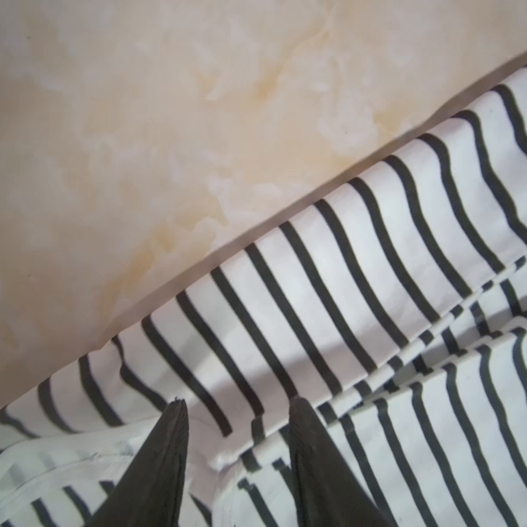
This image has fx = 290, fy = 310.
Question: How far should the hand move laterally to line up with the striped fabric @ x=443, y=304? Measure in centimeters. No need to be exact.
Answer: 10 cm to the right, more or less.

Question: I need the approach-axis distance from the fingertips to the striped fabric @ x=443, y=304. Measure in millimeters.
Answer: 55 mm ahead.

